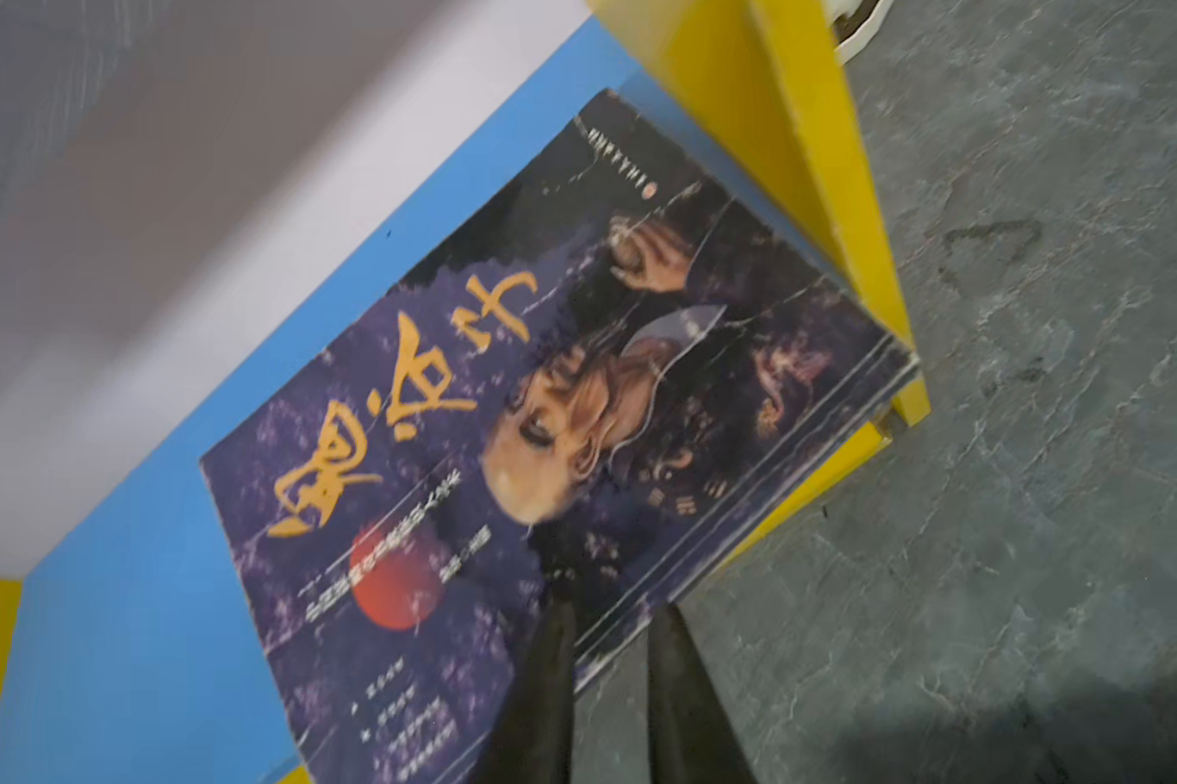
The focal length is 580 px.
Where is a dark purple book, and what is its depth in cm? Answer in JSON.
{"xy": [568, 413], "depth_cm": 18.5}
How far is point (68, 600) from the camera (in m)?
0.338
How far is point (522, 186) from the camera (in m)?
0.223
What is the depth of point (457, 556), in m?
0.186
